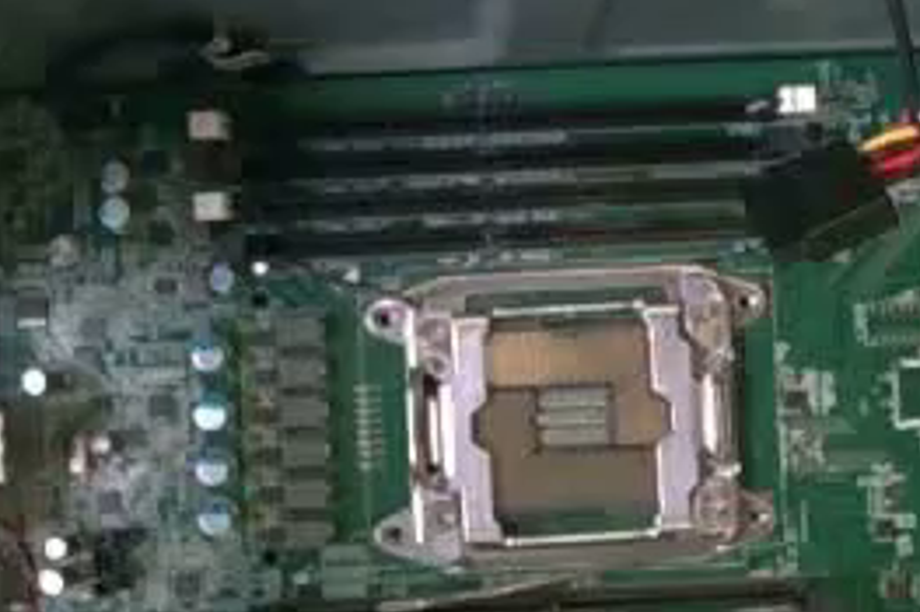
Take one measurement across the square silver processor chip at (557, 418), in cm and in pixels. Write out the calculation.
Physical span ≈ 8.3 cm
Endpoints: (410, 424), (735, 413)
Span in the image = √((735 − 410)² + (424 − 413)²) = 325 px
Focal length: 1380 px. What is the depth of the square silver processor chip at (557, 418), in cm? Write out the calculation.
Depth = focal length × physical span ÷ span in the image = 1380 × 8.3 ÷ 325 = 35.2 cm
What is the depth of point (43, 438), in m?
0.36
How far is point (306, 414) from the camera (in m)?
0.35
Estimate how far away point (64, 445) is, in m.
0.36
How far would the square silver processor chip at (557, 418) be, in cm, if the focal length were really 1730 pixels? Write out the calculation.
Depth = focal length × physical span ÷ span in the image = 1730 × 8.3 ÷ 325 = 44.2 cm
